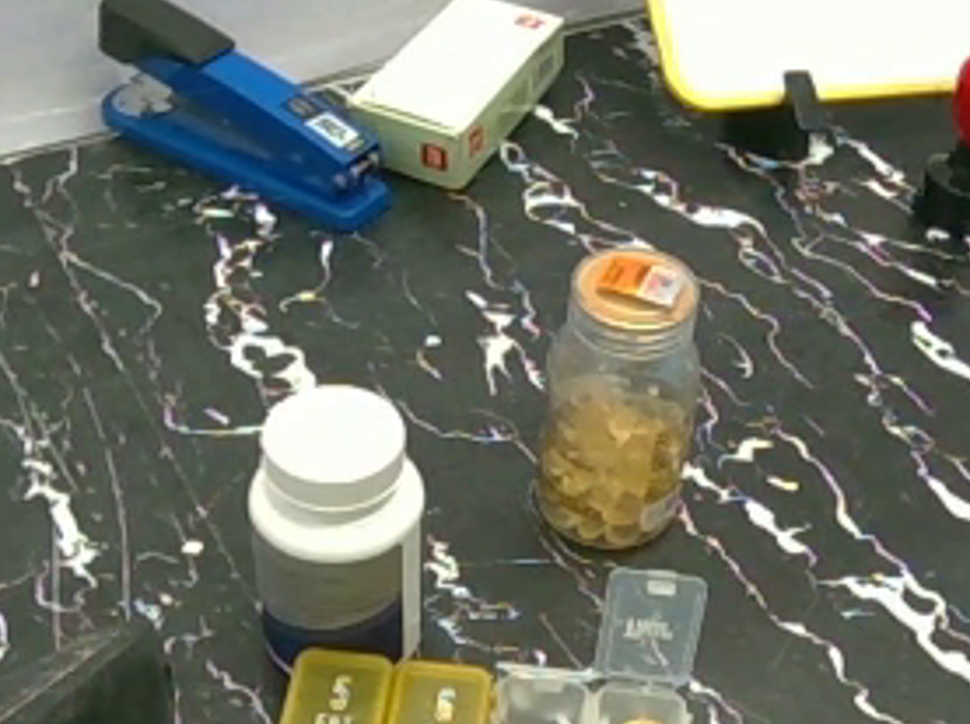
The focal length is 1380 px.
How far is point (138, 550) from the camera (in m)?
0.455
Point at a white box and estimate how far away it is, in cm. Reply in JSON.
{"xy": [449, 96], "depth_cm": 60.8}
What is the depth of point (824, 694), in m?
0.440
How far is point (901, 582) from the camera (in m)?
0.476
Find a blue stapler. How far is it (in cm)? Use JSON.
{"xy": [201, 103], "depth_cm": 59.1}
